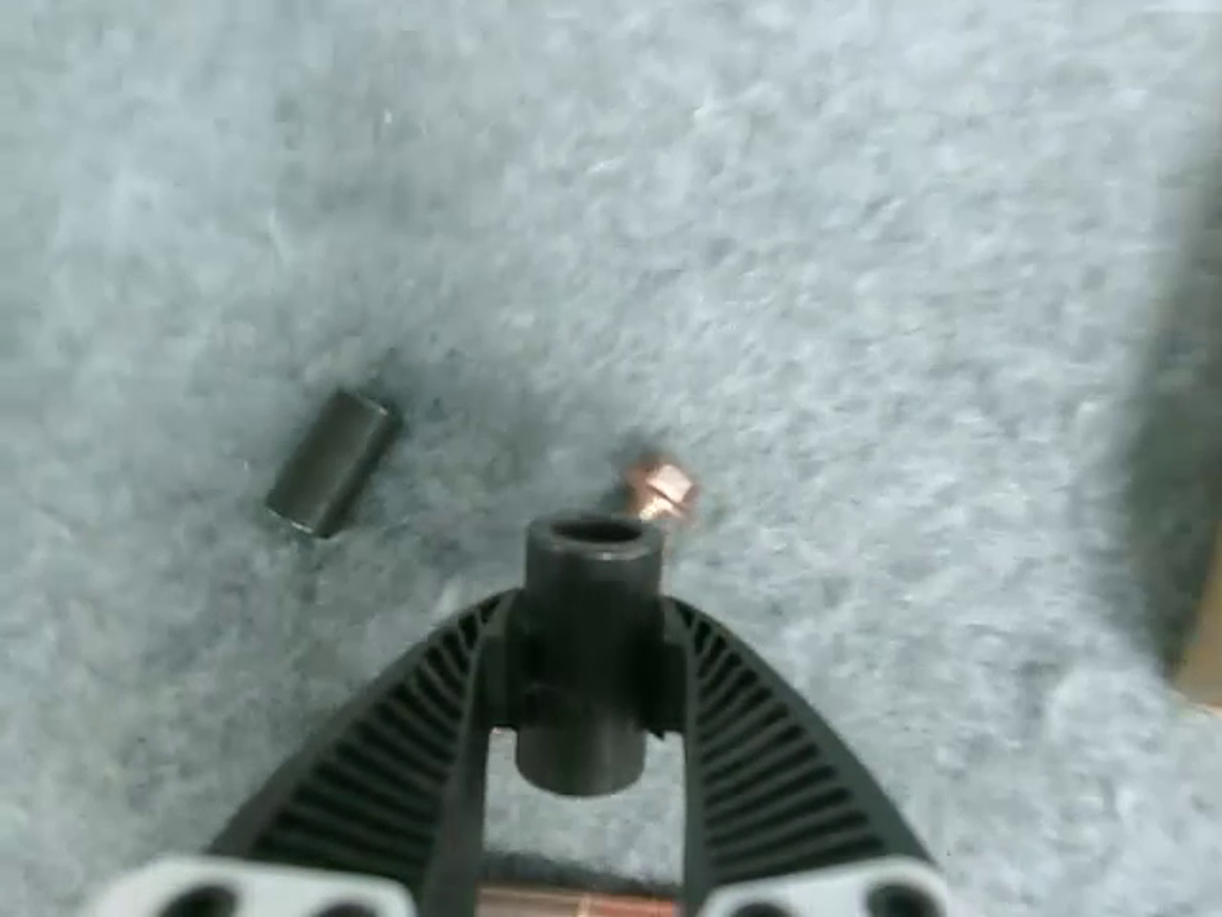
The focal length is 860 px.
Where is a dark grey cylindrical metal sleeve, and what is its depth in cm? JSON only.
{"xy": [325, 476], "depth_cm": 20.1}
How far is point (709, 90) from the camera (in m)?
0.222
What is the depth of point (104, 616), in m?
0.216
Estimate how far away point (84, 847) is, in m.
0.205
